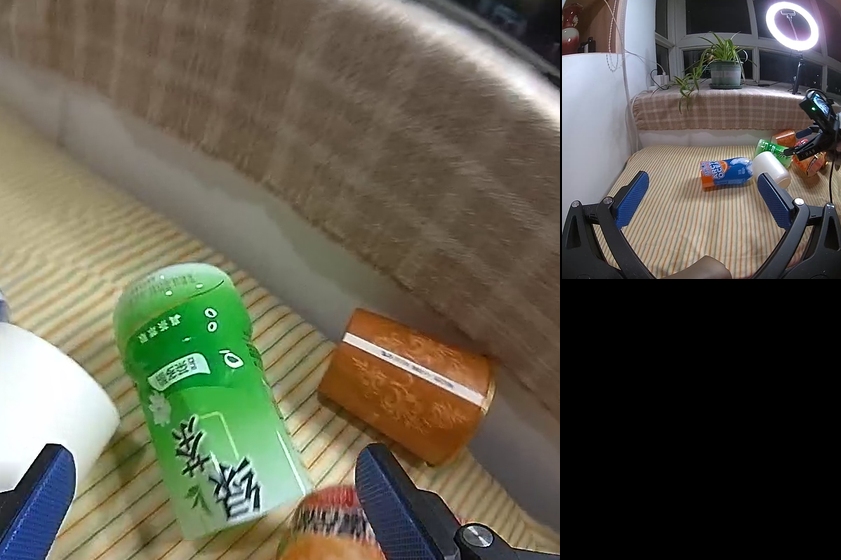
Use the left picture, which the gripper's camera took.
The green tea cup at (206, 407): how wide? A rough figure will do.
around 0.05 m
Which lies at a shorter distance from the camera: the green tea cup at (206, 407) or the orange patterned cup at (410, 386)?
the green tea cup
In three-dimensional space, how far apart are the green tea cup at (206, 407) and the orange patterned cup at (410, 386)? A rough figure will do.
around 0.11 m
